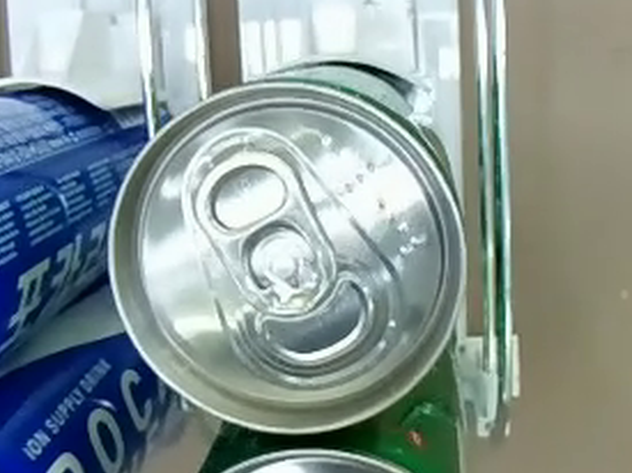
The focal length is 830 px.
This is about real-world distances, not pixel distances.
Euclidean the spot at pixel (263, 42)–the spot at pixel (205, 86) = 2.1 centimetres
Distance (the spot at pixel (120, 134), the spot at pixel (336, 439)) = 10.6 centimetres
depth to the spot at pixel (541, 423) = 26.9 centimetres
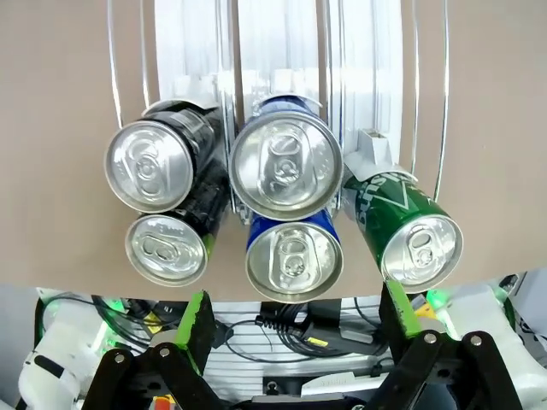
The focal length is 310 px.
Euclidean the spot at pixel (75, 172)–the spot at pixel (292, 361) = 55.2 centimetres
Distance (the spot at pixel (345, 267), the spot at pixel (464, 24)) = 28.8 centimetres
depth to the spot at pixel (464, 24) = 21.9 centimetres
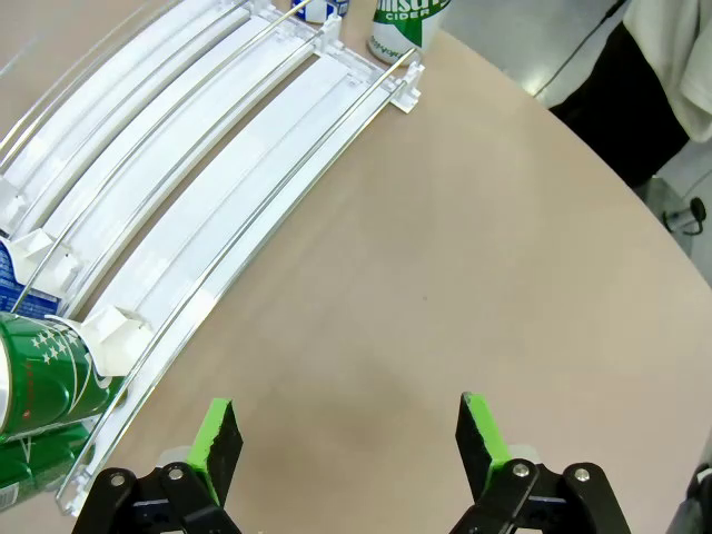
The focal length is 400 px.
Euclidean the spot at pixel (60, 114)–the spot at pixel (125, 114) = 6.5 centimetres
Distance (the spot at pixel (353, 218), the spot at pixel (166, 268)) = 12.7 centimetres
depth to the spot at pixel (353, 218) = 27.1 centimetres
